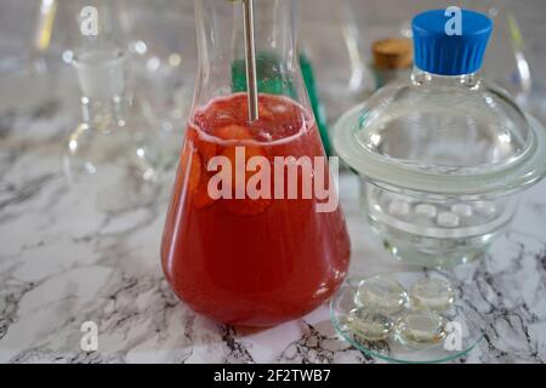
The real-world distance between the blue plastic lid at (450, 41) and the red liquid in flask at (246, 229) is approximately 166 mm.
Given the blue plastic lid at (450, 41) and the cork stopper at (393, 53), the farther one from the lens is the cork stopper.
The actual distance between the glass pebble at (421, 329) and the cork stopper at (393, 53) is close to 272 mm.
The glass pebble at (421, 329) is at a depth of 623 mm.
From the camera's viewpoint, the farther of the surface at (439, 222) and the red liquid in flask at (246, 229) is the surface at (439, 222).
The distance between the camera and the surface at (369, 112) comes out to 689 mm.
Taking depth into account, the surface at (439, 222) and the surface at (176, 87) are 329 mm apart.
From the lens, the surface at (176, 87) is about 948 mm away.
